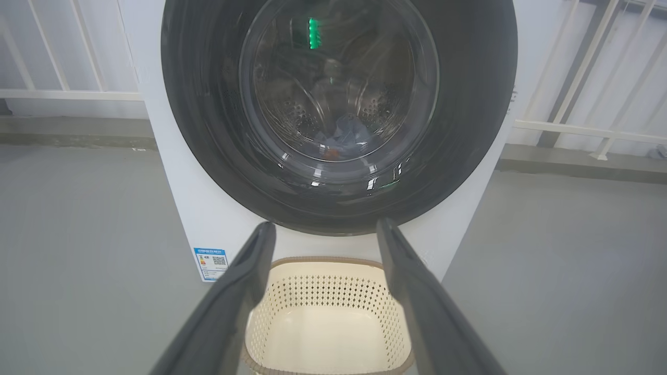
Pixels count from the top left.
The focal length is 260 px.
**Under 0.45 metres from the camera, the surface at <552, 313>? (yes/no)**
no

**I'm trying to tell which is farther from the camera, the surface at <594, 126> or the surface at <411, 152>.**
surface at <594, 126>

**Give me the depth of the surface at <449, 21>. (in m) Digits only.**
0.300

**Using depth, how far is the surface at <510, 353> from the surface at <594, 126>? (in m) Digits only.**
1.492

**Has the surface at <510, 353> got more than 1 metre of space between it and the camera? (yes/no)**
no

**What's the camera's distance to the surface at <310, 153>? (in m) Digits only.**
0.435

